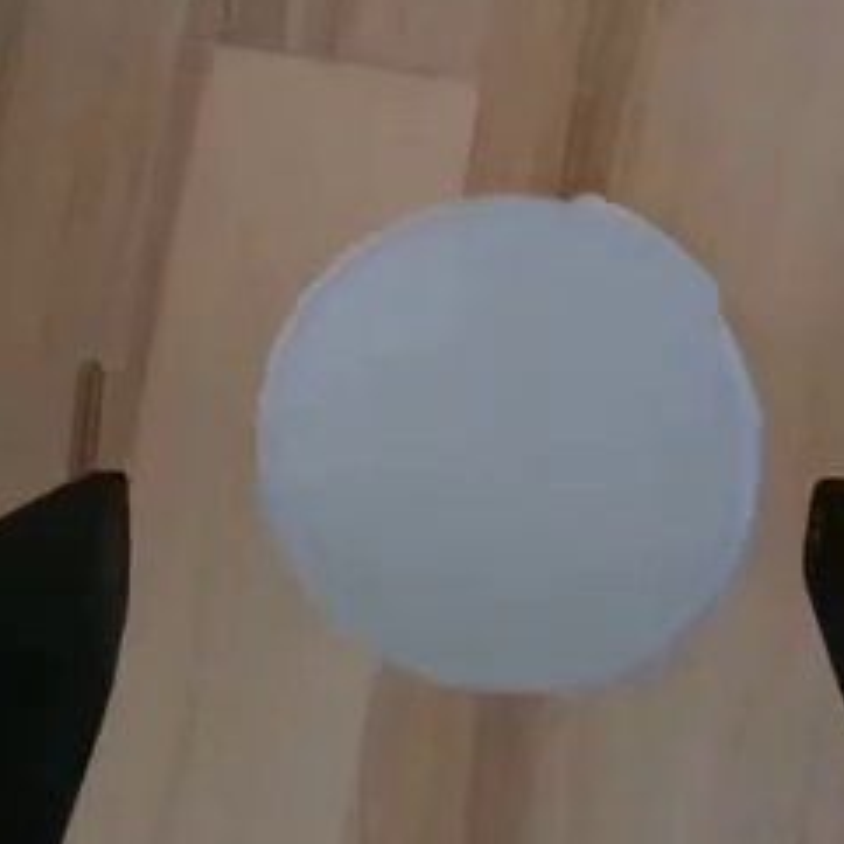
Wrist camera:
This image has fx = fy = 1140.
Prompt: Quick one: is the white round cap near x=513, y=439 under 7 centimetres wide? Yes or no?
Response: Yes.

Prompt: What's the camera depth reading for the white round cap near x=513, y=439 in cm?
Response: Somewhere near 10.1 centimetres.

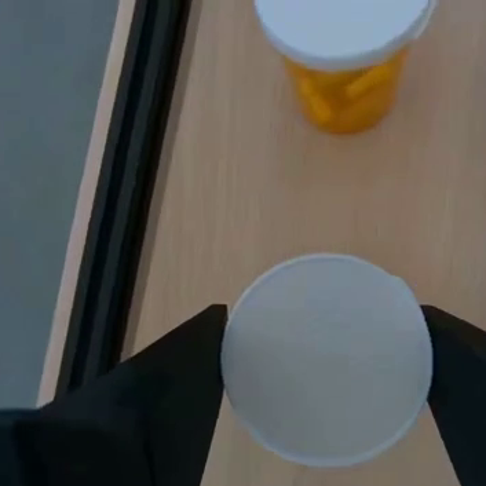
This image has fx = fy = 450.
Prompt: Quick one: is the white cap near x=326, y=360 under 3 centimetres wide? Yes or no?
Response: No.

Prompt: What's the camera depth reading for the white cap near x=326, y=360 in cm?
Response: Somewhere near 8.8 centimetres.

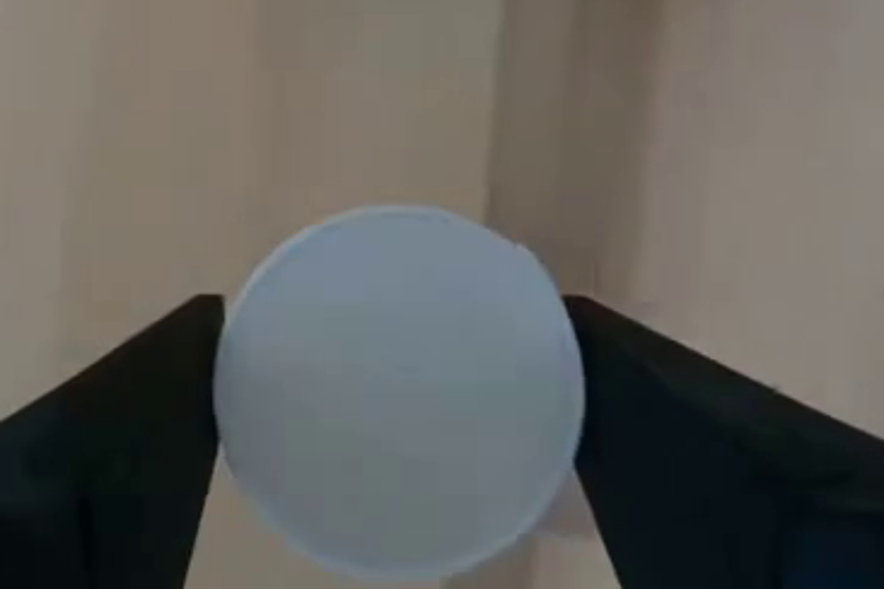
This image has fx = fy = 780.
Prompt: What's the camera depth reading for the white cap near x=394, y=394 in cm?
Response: Somewhere near 8.8 centimetres.

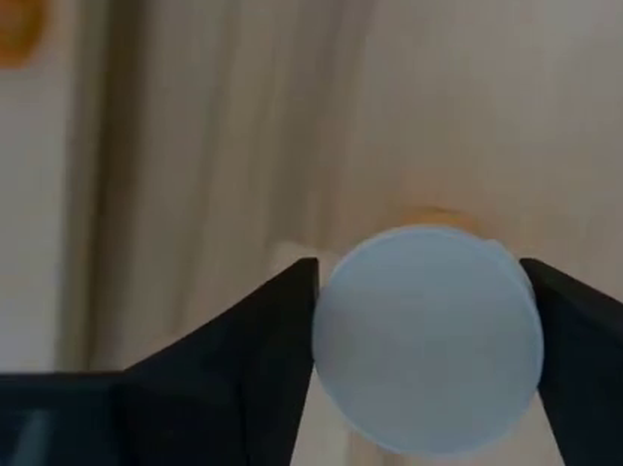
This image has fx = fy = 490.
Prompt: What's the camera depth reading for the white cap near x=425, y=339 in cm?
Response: Somewhere near 8.9 centimetres.

